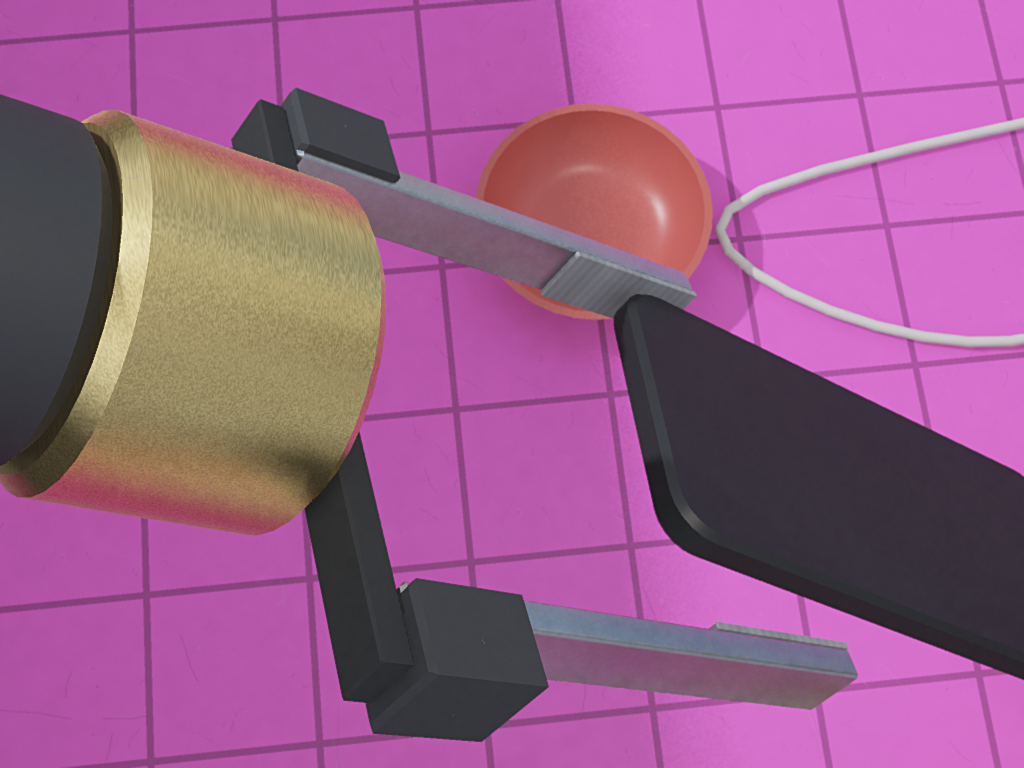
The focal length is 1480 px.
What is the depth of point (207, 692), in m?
0.525
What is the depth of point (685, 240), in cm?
56.9
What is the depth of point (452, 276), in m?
0.578
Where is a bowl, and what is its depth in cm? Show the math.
Position in the image: (603, 186)
Edges: (507, 136), (711, 213)
Apparent size = sqrt((711 - 507)**2 + (213 - 136)**2) = 218 px
Physical size ~ 8.4 cm
Distance = focal length * physical size / apparent size = 1480 * 8.4 / 218 = 57.0 cm
